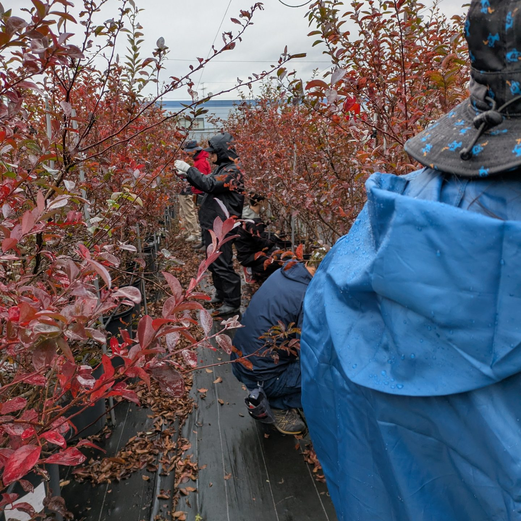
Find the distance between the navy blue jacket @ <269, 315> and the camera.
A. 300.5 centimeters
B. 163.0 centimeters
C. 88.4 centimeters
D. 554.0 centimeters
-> A
